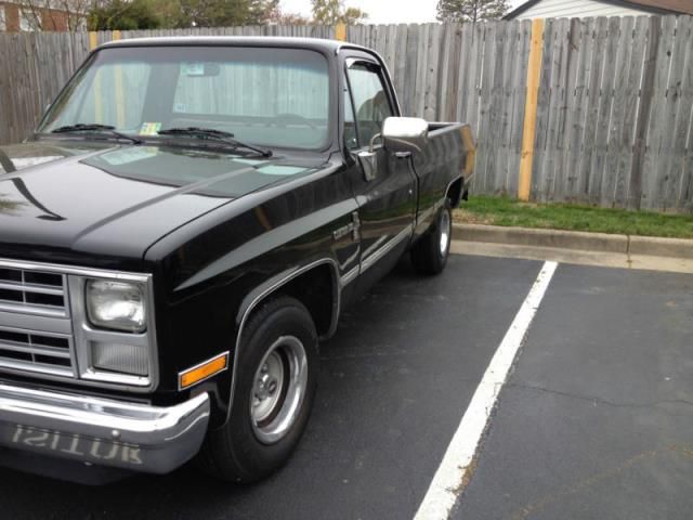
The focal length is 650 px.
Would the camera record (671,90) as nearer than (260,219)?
No

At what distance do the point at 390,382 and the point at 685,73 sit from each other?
615cm

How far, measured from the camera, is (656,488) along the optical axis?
116 inches

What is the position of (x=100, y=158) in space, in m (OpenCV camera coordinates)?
(-1.21, -0.50, 3.19)

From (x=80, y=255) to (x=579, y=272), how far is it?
17.6ft

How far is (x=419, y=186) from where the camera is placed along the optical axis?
482 cm

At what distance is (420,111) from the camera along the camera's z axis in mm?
8938

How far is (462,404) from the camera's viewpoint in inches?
147

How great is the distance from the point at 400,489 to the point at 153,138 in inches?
89.9

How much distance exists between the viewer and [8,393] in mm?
2252

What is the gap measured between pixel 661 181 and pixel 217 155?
21.6ft

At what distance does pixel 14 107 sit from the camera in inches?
420

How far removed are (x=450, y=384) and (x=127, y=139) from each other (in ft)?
7.86

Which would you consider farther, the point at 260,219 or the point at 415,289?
the point at 415,289

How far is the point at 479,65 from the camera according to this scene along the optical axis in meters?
8.54

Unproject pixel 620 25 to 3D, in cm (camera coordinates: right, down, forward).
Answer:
(335, -286, 789)

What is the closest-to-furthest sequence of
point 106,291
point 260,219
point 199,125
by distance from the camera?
1. point 106,291
2. point 260,219
3. point 199,125

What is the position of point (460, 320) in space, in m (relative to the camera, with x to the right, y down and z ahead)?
(0.90, 0.47, 5.07)

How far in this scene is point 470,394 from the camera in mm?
3850

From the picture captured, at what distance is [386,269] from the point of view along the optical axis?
14.4ft

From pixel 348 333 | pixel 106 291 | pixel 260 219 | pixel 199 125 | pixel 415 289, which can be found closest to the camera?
pixel 106 291

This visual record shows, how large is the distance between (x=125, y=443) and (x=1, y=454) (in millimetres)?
596

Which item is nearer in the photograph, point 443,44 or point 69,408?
point 69,408
